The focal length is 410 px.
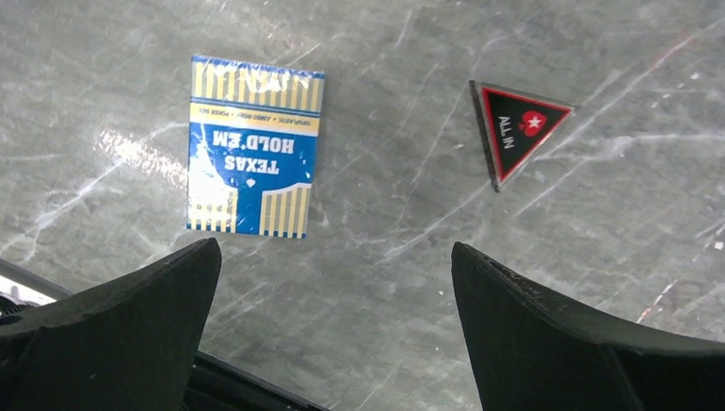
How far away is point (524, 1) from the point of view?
8.98 inches

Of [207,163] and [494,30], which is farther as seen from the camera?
[494,30]

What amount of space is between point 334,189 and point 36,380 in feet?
0.620

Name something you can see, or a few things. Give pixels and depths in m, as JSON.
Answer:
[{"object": "blue-and-white cardboard card box", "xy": [254, 144], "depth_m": 0.209}]

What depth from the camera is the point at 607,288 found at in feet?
0.974

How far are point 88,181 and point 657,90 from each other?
1.131 feet

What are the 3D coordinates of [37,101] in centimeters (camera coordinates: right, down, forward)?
(-17.1, -5.5, 20.5)

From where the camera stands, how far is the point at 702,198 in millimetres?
286

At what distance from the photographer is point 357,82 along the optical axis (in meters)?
0.227

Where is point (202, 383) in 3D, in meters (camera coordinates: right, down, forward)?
(-0.106, 0.118, 0.266)

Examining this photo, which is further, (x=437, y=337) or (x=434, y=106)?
(x=437, y=337)

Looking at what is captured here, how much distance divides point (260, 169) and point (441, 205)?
11.4 cm

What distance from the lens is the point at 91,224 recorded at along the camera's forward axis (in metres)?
0.229

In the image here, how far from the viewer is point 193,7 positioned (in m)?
0.204

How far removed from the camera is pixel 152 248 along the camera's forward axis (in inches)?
9.38

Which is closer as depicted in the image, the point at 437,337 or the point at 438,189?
the point at 438,189

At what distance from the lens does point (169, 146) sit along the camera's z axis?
222 mm

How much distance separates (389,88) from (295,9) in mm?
65
